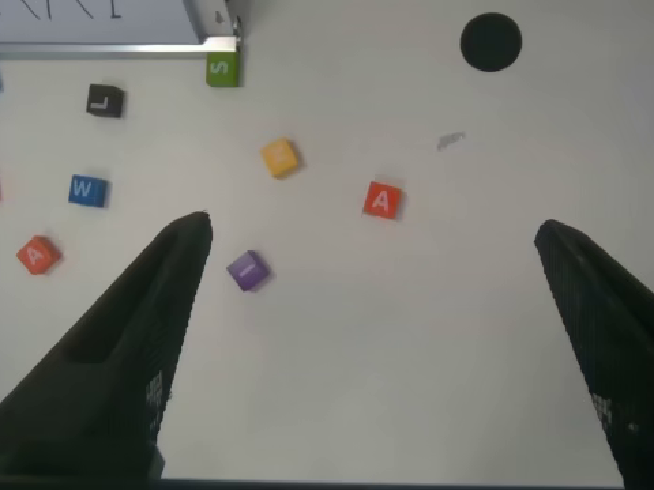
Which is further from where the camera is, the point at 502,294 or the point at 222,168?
the point at 222,168

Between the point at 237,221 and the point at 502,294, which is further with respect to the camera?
the point at 237,221

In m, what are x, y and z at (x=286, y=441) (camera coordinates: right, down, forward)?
(-0.040, 0.197, 0.441)

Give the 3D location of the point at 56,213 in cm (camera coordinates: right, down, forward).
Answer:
(-29.0, -3.4, 48.0)

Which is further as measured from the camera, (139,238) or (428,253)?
(139,238)

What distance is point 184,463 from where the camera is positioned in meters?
0.45

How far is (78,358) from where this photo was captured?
0.264ft

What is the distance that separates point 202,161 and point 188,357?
0.664 ft

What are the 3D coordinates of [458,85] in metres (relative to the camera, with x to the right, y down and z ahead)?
(0.129, -0.157, 0.430)

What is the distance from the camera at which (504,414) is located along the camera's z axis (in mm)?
416

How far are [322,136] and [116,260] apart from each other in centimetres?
25.1

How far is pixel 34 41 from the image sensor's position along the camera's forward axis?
46.8 centimetres

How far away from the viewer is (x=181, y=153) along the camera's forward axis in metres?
0.46

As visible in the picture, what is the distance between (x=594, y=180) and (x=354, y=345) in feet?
0.92

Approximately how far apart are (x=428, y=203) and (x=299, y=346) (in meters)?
0.19

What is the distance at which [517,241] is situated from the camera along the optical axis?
42.0 centimetres

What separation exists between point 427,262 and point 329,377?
150mm

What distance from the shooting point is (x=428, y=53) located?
0.43m

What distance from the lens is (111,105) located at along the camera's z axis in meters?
0.46

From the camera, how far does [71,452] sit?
0.07 meters

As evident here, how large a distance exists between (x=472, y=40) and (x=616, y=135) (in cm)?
16.5
